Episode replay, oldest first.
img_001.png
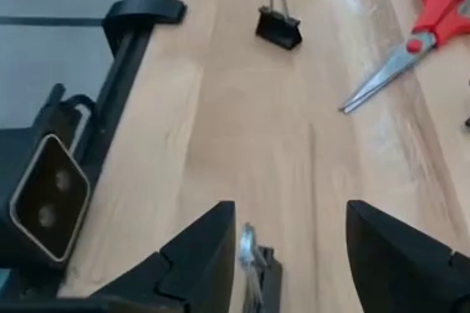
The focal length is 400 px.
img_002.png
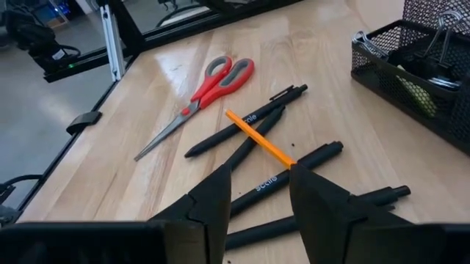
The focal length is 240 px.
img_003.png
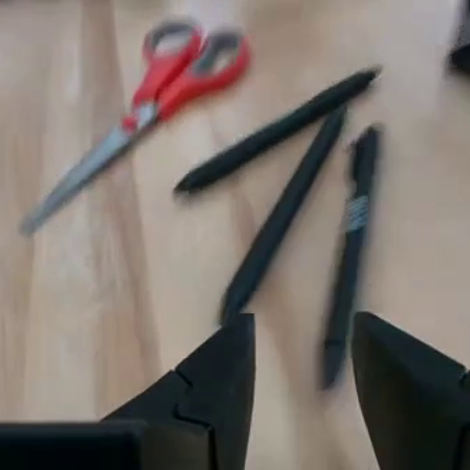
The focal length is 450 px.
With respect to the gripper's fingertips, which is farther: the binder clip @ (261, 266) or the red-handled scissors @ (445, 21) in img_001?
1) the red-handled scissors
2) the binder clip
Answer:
1
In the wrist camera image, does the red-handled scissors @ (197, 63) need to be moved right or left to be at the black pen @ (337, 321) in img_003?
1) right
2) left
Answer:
1
